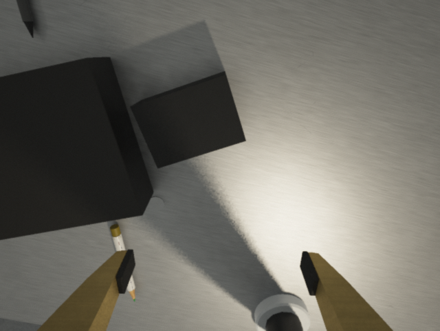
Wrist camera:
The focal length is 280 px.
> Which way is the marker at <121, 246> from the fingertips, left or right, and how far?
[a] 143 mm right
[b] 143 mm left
[b]
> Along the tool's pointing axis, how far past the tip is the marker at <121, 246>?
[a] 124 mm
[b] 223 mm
[b]
